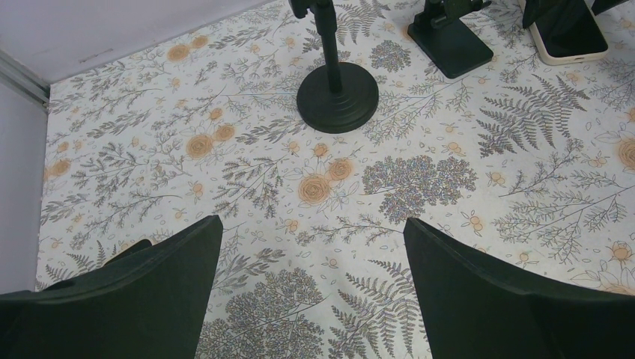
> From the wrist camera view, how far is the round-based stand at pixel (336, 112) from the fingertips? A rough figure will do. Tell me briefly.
My estimate: 297 millimetres.
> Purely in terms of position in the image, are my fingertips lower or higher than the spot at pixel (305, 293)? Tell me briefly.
In the image, the fingertips appear higher than the spot at pixel (305, 293).
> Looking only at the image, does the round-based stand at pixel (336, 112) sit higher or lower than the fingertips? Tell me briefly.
In the image, the round-based stand at pixel (336, 112) appears higher than the fingertips.
